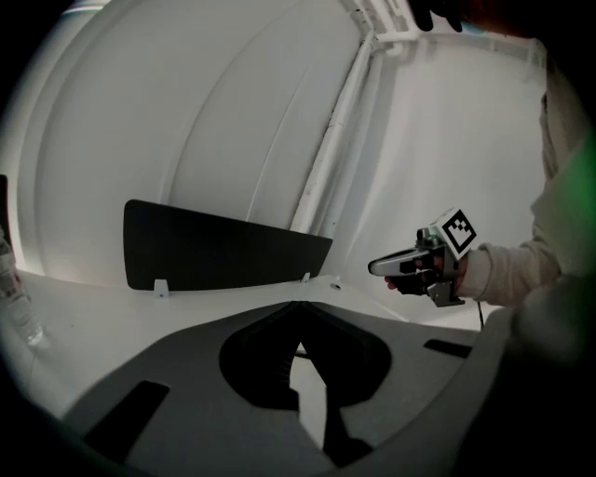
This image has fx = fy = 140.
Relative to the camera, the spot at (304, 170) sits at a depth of 25 inches.
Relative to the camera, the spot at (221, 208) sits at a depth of 18 inches.
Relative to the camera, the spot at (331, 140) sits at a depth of 22 inches.
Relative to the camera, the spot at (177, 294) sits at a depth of 13 inches.
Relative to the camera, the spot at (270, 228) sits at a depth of 18 inches.
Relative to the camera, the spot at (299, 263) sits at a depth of 25 inches.
